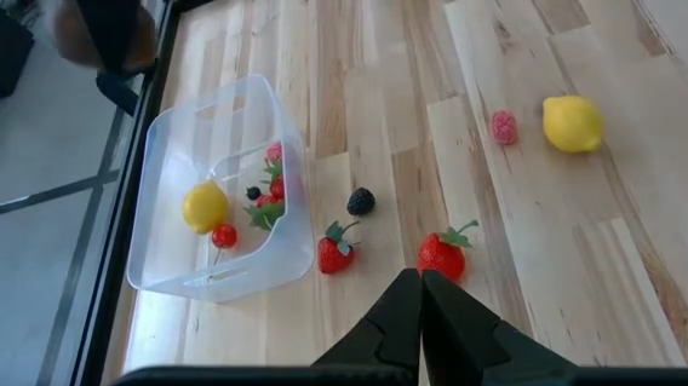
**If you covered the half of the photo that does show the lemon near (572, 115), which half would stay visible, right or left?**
Left.

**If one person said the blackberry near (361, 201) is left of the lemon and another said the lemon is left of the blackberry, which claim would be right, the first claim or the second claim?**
The first claim.

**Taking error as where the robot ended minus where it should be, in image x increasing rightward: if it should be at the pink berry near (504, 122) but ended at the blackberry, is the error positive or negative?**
Negative.

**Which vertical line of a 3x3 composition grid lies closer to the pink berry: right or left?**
Right.

